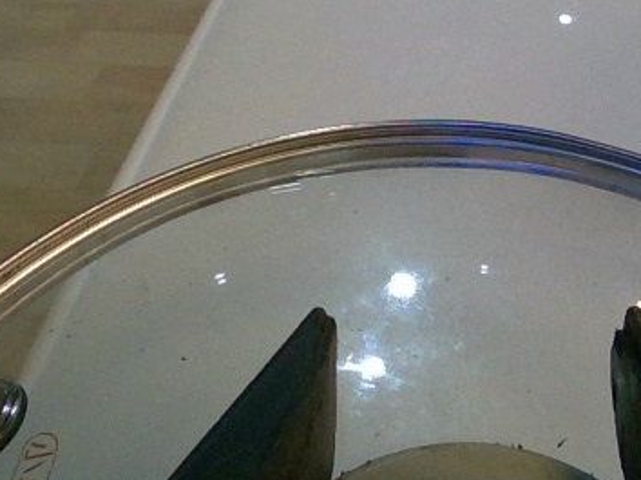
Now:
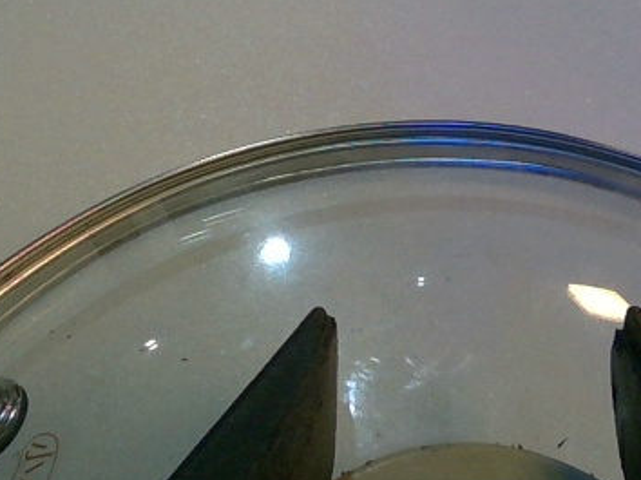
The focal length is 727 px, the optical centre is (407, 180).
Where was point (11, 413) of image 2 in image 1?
moved
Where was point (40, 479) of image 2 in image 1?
moved
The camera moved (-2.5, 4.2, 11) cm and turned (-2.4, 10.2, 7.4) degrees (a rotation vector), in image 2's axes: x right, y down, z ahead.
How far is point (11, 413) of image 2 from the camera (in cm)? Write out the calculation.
Same point in image 1: it moved, so can't triangulate
Depth by eye ≈ 13.7 cm
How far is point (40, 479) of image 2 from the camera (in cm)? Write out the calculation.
Same point in image 1: it moved, so can't triangulate
Depth by eye ≈ 13.3 cm
